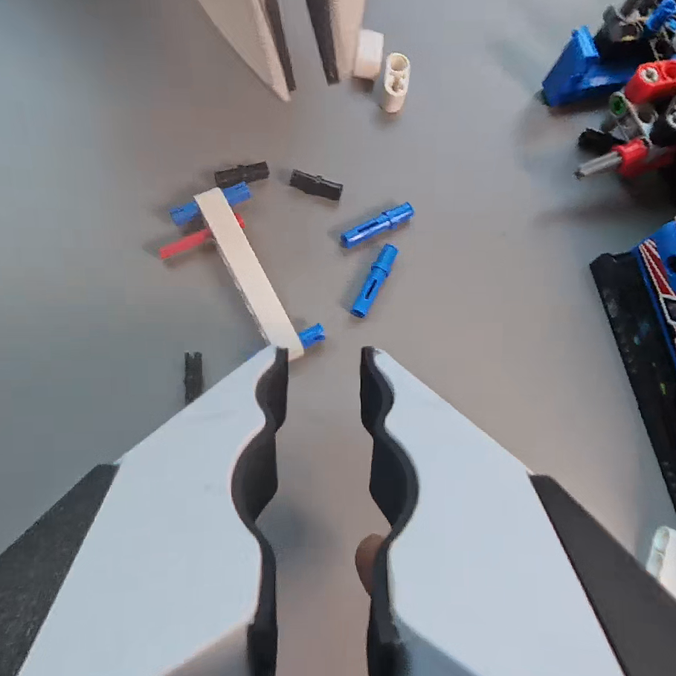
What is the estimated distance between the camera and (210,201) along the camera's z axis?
0.583ft

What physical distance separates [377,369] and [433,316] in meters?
0.067

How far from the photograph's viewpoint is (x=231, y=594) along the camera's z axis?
0.231 ft

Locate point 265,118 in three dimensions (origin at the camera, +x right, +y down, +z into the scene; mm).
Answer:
(-23, -66, 198)

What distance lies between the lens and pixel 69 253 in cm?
17.4

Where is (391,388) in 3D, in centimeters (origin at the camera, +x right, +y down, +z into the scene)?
(1.0, 1.1, 11.6)

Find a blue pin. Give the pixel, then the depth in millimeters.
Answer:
(310, 333), 173 millimeters

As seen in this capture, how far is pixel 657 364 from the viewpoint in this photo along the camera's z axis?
0.616 feet

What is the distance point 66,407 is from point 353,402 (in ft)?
0.261

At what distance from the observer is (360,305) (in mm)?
179

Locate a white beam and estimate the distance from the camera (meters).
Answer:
(250,273), 0.174 meters

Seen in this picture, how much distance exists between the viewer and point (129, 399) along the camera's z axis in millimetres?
164

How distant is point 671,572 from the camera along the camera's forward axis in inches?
6.53

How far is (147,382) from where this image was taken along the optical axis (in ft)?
0.546

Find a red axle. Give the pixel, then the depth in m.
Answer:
(185, 245), 0.176 m
